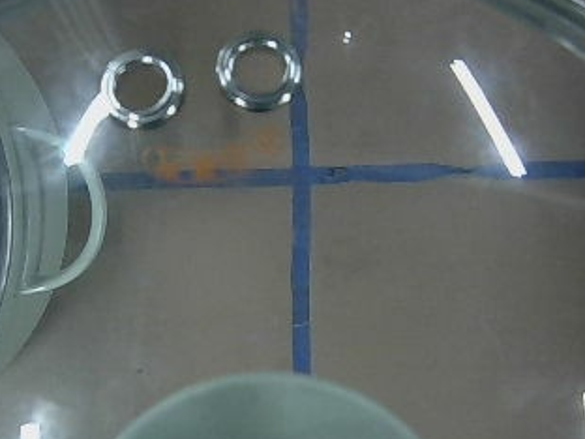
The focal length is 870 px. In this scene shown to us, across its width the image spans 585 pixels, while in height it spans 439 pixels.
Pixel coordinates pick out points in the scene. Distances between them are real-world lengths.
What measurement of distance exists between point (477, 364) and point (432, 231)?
3.19 inches

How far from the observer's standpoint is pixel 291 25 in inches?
18.29

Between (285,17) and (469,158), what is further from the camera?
(469,158)

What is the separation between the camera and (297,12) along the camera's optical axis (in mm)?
464

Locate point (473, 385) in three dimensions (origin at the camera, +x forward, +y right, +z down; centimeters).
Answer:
(50.3, 10.3, 9.5)

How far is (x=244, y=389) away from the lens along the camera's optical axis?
0.158 meters

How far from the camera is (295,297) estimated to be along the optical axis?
490 mm

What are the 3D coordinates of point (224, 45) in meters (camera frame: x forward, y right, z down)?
(0.445, -0.035, -0.088)

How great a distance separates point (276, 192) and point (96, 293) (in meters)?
0.116

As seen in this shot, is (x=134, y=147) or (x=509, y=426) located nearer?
(x=134, y=147)

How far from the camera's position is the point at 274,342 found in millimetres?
492

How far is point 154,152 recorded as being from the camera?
1.566 ft

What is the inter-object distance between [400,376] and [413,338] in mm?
23

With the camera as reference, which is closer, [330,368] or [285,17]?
[285,17]

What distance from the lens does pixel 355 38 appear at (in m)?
0.479

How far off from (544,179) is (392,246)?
9.1 centimetres

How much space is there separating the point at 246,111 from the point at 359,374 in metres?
0.161

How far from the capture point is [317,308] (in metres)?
0.492

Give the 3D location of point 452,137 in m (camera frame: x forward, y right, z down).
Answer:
(0.489, 0.087, -0.044)

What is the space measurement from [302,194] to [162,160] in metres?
0.080

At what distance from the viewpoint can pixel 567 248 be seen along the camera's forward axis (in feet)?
1.639
